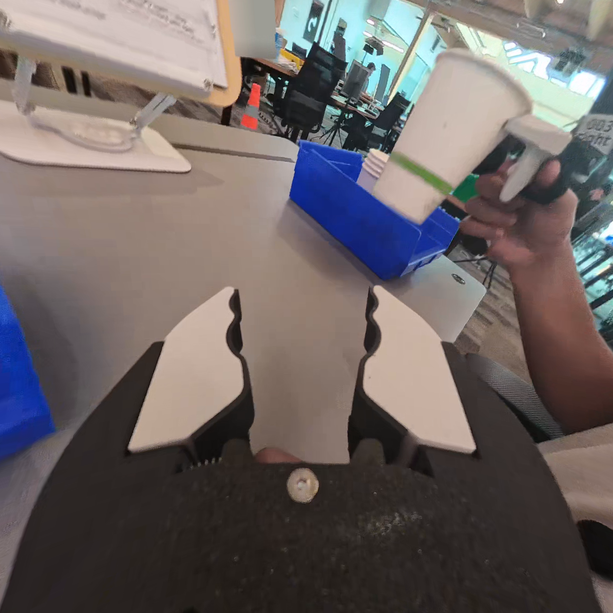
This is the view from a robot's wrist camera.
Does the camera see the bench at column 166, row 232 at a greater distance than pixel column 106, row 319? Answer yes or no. Yes.
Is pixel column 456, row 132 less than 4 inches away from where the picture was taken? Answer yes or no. No.
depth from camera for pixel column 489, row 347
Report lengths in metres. Maybe 1.921 metres.
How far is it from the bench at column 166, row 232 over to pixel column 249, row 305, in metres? It's about 0.142 metres.
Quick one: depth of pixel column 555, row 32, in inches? Its depth is about 179.7 inches.
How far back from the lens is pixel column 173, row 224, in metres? About 0.329 metres.
